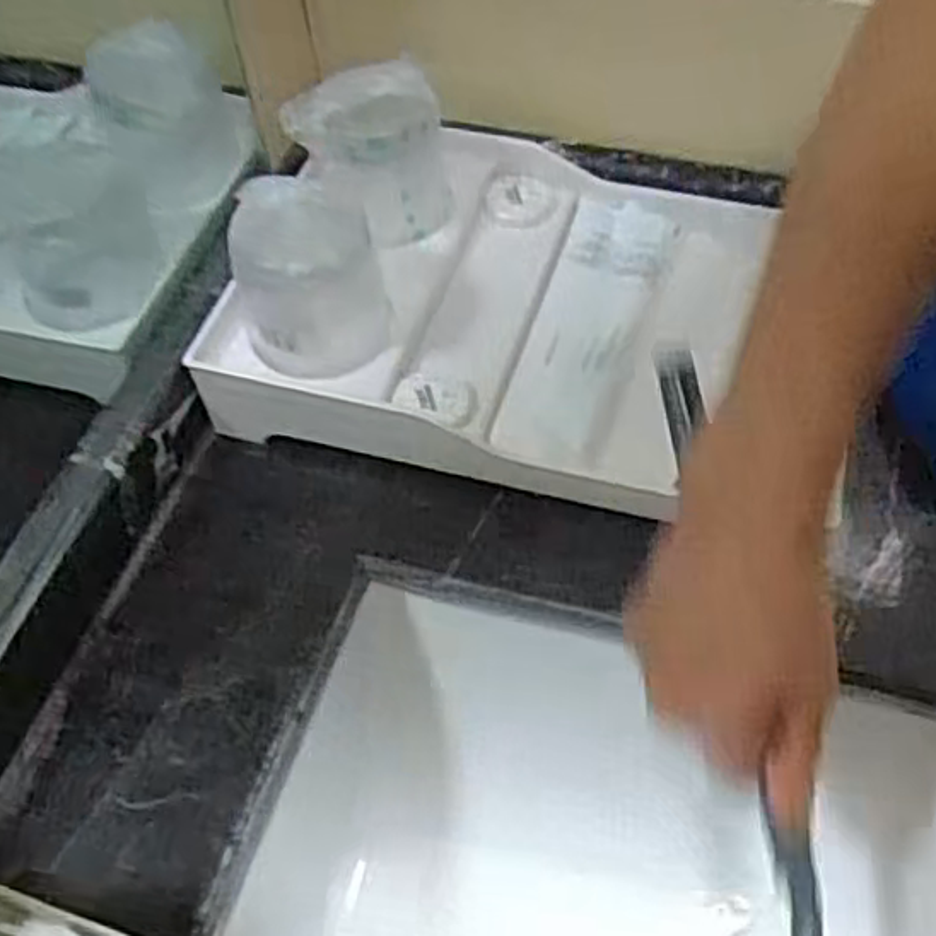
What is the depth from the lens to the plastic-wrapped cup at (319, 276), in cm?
56.2
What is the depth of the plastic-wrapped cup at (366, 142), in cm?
61.3
